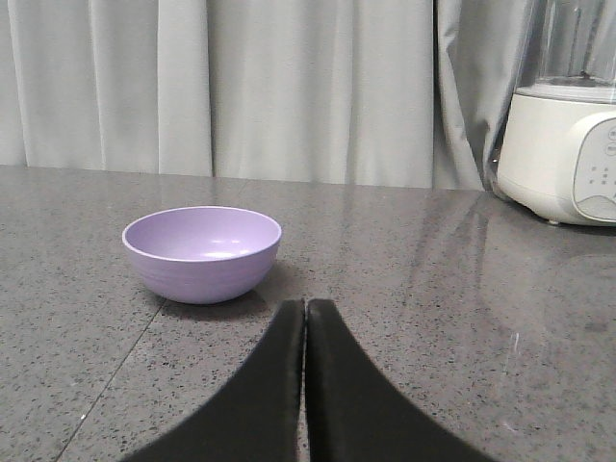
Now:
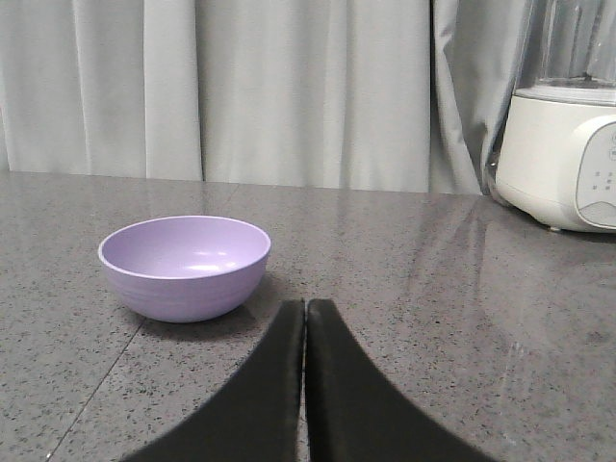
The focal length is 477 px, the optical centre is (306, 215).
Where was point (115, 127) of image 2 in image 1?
[129, 124]
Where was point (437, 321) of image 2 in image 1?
[438, 305]
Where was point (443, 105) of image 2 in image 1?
[446, 103]
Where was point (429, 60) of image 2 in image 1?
[433, 59]
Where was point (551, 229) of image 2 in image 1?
[549, 222]
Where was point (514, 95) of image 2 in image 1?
[515, 94]
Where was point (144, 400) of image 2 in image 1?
[168, 371]
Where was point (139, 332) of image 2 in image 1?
[159, 312]
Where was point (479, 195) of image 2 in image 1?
[481, 191]
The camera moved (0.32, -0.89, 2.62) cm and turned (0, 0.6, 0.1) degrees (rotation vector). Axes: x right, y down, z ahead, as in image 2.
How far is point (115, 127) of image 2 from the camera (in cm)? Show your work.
In image 1: (129, 124)
Lens distortion: small
Without the rotation = (129, 124) rotated by (0, -0.6, -0.1) degrees = (123, 124)
Parallax in x = 123 - 115 = 8 px, too small to triangulate
Depth ~ 79.2 cm
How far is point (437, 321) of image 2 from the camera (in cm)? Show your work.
In image 1: (438, 305)
Lens distortion: small
Without the rotation = (438, 305) rotated by (0, -0.6, -0.1) degrees = (433, 305)
Parallax in y = 305 - 321 = -16 px
Pixels from centre = 305 - 215 = 90 px
Depth = (focal length * move down - pixels from centre * move ahead) / parallax = (477 * (-0.89) - 90 * 2.62) / (-16) = (-424.53 - 235.8) / (-16) = -660.33 / (-16) = 41.3 cm
